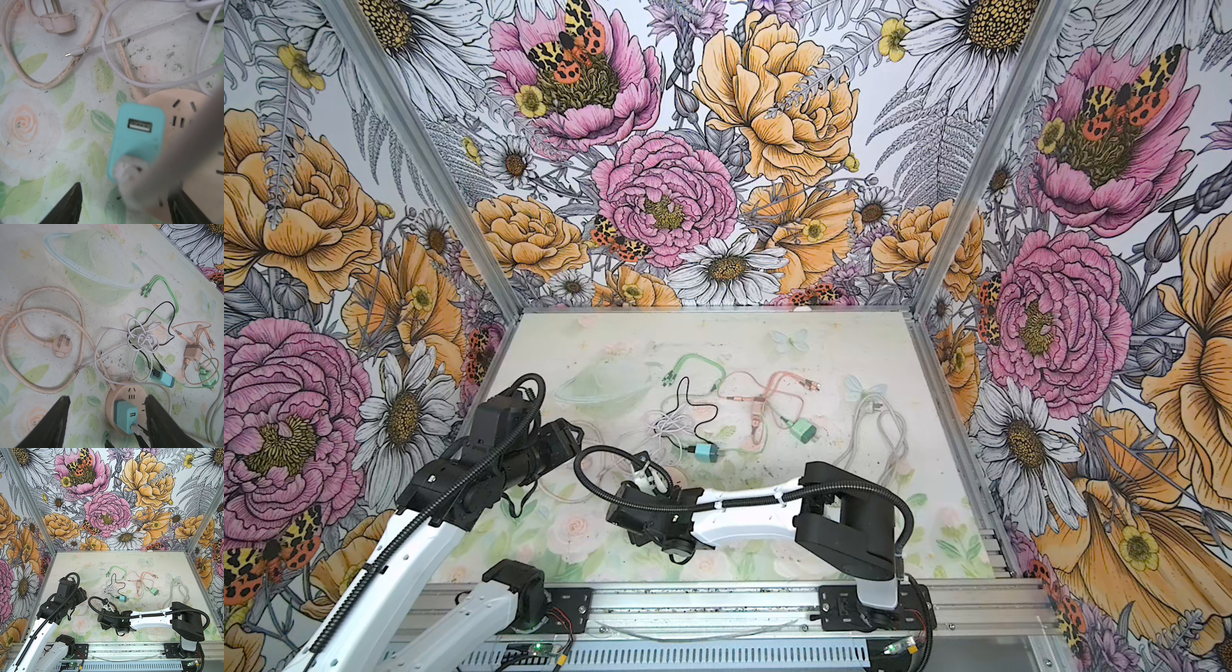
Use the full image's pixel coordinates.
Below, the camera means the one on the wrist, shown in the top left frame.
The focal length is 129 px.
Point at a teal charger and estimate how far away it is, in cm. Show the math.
Location: (140, 141)
Opposite edges: (113, 140), (160, 150)
Apparent size = √((160 - 113)² + (150 - 140)²) = 48 px
Physical size ≈ 2.5 cm
Distance from the camera = focal length · physical size / apparent size = 129 · 2.5 / 48 = 6.7 cm
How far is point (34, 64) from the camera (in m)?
0.178
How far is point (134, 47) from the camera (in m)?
0.156
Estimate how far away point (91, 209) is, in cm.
13.5
